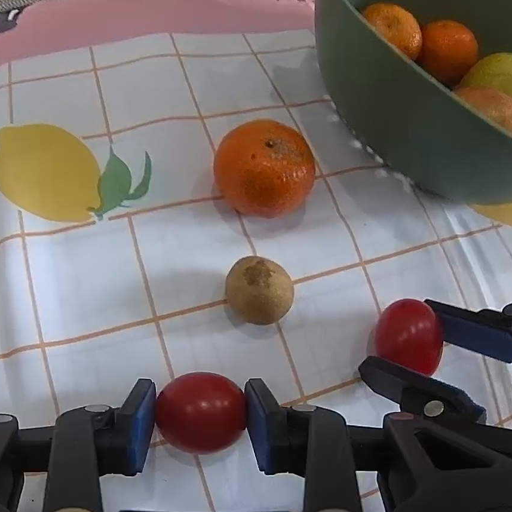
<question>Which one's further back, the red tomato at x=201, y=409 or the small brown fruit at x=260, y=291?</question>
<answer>the small brown fruit</answer>
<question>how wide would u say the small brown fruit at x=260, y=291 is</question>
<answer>2.8 cm</answer>
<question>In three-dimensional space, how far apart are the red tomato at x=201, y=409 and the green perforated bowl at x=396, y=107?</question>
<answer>14.5 cm</answer>
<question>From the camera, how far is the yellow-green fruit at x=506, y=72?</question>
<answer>19.9 cm</answer>
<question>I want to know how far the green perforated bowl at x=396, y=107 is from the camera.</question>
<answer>16.8 cm</answer>
